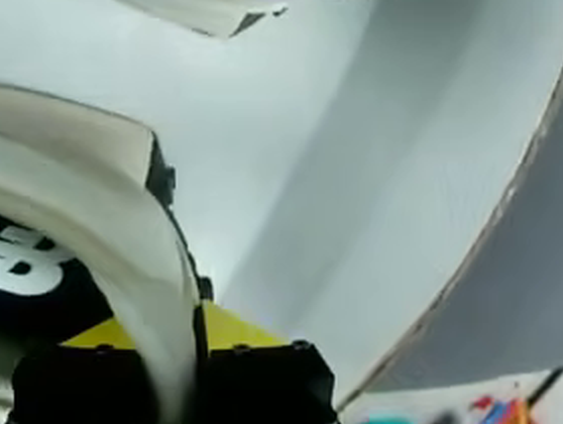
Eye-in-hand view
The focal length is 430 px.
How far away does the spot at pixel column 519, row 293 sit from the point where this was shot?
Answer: About 14.4 in
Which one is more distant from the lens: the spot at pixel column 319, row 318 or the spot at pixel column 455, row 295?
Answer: The spot at pixel column 455, row 295
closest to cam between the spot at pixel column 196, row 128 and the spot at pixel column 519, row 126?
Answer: The spot at pixel column 519, row 126
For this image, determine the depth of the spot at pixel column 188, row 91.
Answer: About 6.3 in
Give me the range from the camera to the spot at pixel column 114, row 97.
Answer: About 5.9 in
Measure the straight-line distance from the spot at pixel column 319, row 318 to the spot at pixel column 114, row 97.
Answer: About 4.5 in
